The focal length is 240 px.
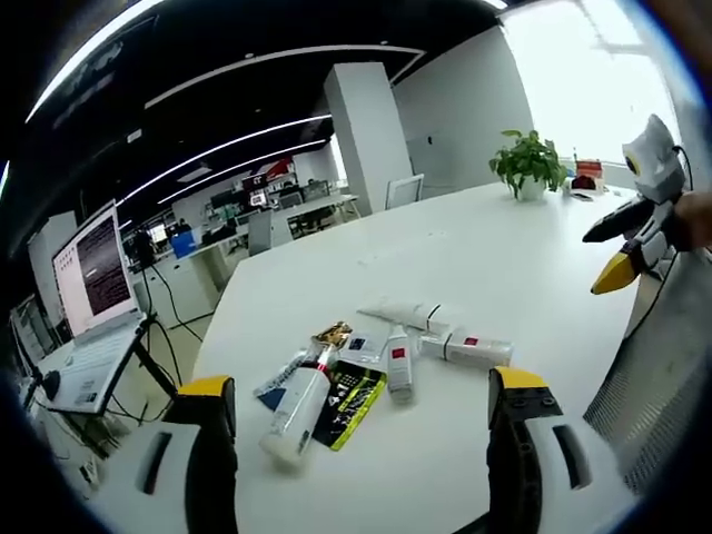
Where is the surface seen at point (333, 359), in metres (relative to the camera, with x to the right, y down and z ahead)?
(-0.038, 0.125, 0.297)

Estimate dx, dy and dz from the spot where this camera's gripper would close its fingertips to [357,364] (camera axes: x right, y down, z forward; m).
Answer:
(-0.003, 0.086, 0.185)

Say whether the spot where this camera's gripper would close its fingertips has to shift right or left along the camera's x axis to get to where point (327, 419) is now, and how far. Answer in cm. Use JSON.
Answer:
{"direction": "left", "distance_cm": 3.7}

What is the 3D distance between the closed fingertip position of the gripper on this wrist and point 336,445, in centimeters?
15.8

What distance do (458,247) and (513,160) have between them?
64.6 cm

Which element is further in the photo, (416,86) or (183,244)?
(416,86)

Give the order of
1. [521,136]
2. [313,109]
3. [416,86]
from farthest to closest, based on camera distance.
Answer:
[313,109] → [416,86] → [521,136]

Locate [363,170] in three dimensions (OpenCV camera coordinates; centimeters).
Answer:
(2.0, -120.1, 279.7)

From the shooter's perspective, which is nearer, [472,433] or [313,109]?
[472,433]

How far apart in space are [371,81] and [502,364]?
11.165ft

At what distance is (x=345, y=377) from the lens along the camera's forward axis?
0.287 metres

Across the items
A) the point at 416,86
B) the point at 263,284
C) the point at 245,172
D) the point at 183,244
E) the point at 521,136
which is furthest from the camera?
the point at 245,172

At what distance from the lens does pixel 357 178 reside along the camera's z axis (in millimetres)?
2996

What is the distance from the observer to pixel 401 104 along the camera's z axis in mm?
3361

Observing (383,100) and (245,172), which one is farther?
(245,172)

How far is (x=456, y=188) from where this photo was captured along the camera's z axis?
3.119 metres

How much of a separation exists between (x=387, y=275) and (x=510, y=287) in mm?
272

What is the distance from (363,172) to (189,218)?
481.2cm

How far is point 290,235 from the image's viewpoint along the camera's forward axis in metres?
2.453

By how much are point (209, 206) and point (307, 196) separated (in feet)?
9.398

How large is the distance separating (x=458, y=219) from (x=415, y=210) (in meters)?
0.313

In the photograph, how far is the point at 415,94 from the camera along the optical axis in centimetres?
296.4

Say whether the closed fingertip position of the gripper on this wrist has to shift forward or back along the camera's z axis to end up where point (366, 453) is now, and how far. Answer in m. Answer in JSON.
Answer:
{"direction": "forward", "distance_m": 0.058}

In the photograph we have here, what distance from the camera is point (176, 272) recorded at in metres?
1.969

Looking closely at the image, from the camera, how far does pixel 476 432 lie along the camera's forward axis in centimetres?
16.9

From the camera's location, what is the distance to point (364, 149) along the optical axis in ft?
8.905

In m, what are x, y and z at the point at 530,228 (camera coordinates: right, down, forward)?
(0.510, -0.114, 0.573)
